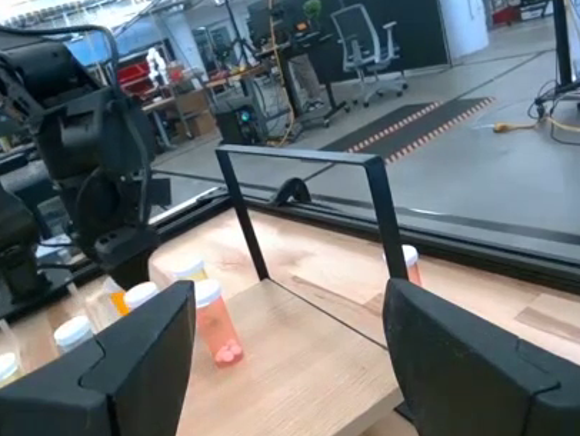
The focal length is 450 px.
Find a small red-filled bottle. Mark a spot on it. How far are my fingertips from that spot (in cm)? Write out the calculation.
Where the fingertips would meet: pixel (284, 298), depth: about 10.9 cm
Small red-filled bottle: pixel (216, 328), depth: about 34.8 cm
Forward = object depth - fingertip depth = 34.8 - 10.9 = 23.9 cm
Right of the fingertips: about -2.9 cm
Down from the fingertips: about 6.4 cm
Total distance = sqrt(forward^2 + right^2 + down^2) = sqrt(23.9^2 + (-2.9)^2 + 6.4^2) = 24.9 cm
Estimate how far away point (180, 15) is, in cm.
433.7
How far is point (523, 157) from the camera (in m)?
2.215
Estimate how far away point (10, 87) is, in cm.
40.0
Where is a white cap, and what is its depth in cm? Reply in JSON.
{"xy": [0, 368], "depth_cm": 35.2}
